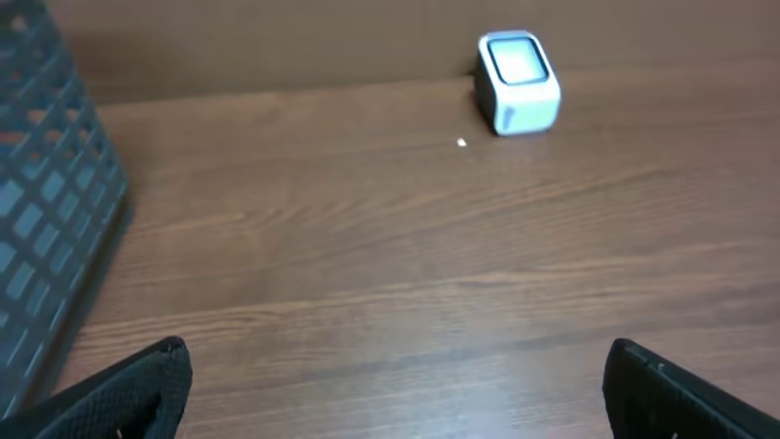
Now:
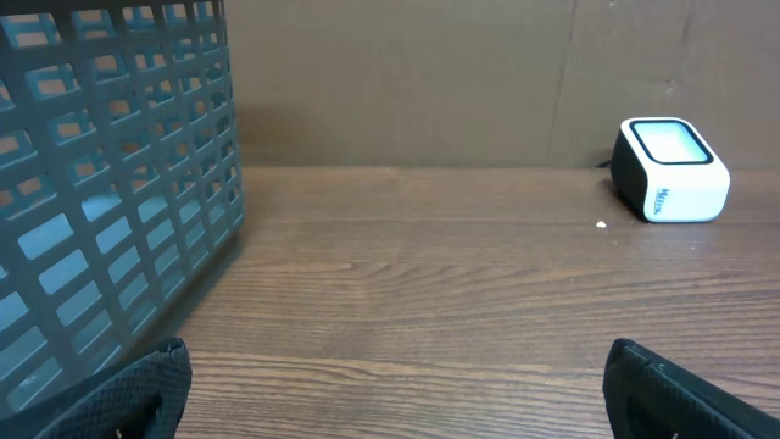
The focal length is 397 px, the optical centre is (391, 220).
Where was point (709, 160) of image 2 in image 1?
[546, 77]
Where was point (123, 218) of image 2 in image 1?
[3, 243]
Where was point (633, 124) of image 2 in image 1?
[489, 43]
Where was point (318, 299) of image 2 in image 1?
[219, 253]
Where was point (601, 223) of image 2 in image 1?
[462, 141]
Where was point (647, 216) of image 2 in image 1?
[498, 131]
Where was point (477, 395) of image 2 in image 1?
[357, 316]
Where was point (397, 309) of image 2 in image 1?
[290, 252]
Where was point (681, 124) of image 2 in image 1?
[529, 41]
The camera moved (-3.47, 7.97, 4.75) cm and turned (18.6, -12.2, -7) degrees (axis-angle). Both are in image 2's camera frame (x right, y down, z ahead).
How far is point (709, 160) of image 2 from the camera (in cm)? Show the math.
In image 1: (546, 77)
Lens distortion: small
Without the rotation = (546, 77) rotated by (-18.6, 12.2, 7) degrees = (652, 230)
Disparity in y = 230 - 160 = 70 px
Pixels from centre = 230 - 220 = 10 px
Depth = (focal length * move down - pixels from centre * move ahead) / disparity = (397 * 7.97 - 10 * 4.75) / 70 = (3164.09 - 47.5) / 70 = 3116.59 / 70 = 44.5 cm
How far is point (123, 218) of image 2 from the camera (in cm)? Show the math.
In image 1: (3, 243)
Lens distortion: small
Without the rotation = (3, 243) rotated by (-18.6, 12.2, 7) degrees = (121, 326)
Disparity in y = 326 - 218 = 108 px
Pixels from centre = 326 - 220 = 106 px
Depth = (focal length * move down - pixels from centre * move ahead) / disparity = (397 * 7.97 - 106 * 4.75) / 108 = (3164.09 - 503.5) / 108 = 2660.59 / 108 = 24.6 cm
